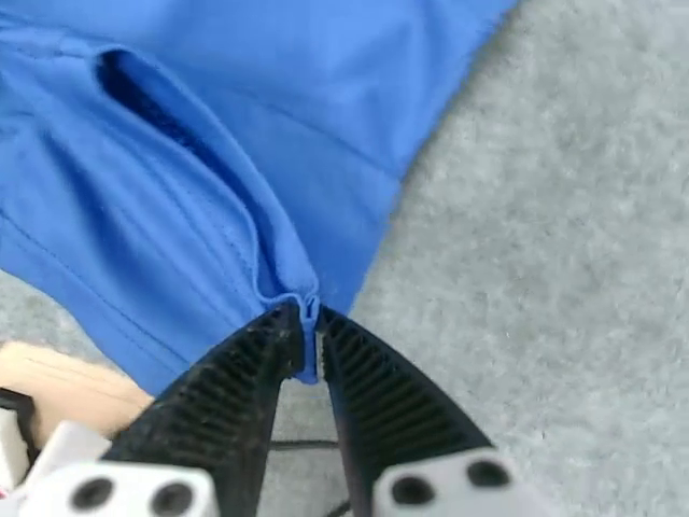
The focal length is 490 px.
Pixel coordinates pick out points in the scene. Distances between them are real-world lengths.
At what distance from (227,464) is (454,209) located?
0.158 meters

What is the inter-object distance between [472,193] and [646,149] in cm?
8.6

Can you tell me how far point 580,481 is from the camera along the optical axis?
0.856 feet

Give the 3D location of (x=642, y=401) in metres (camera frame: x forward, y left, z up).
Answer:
(0.255, -0.158, -0.077)

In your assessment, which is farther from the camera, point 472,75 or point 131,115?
point 472,75

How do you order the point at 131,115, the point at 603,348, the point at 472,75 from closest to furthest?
the point at 131,115
the point at 472,75
the point at 603,348

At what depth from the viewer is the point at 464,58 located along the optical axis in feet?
0.620

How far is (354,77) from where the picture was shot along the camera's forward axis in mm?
184

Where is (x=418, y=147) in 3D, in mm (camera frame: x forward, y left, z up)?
(202, -33, 44)

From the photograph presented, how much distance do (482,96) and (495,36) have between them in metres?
0.024

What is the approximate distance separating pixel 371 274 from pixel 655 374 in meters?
0.163

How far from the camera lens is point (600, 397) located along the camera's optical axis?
0.250m

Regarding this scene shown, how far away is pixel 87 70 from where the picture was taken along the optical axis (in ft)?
0.526

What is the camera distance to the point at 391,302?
0.715 feet

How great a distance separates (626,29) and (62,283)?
251mm

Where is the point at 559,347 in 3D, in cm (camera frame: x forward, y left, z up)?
(23.8, -10.7, -4.6)

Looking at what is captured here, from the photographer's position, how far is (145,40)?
0.173 m

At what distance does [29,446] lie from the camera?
20.5 centimetres

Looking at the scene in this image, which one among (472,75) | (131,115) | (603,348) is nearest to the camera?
(131,115)

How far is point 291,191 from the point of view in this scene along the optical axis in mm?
188

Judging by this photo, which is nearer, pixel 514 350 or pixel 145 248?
pixel 145 248

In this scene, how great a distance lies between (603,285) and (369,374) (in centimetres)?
17.6

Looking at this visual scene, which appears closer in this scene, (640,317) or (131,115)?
(131,115)
